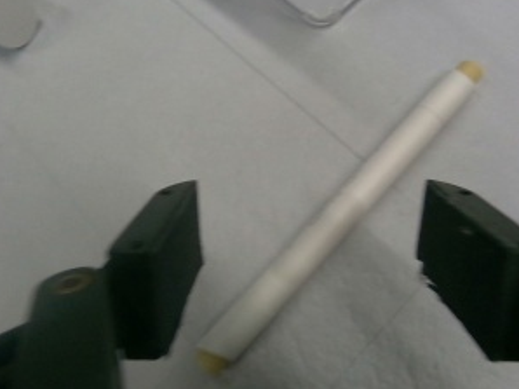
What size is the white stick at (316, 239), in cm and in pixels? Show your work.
Physical size ≈ 15.6 cm
Opposite edges: (204, 365), (474, 63)
Apparent size = √((474 - 204)² + (365 - 63)²) = 405 px
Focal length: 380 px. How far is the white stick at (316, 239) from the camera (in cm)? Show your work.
Distance from the camera = focal length × physical size / apparent size = 380 × 15.6 / 405 = 14.6 cm
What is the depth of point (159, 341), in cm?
7.0
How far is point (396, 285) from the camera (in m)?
0.135
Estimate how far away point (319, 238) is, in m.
0.141
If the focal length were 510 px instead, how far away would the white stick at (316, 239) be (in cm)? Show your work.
Distance from the camera = focal length × physical size / apparent size = 510 × 15.6 / 405 = 19.6 cm
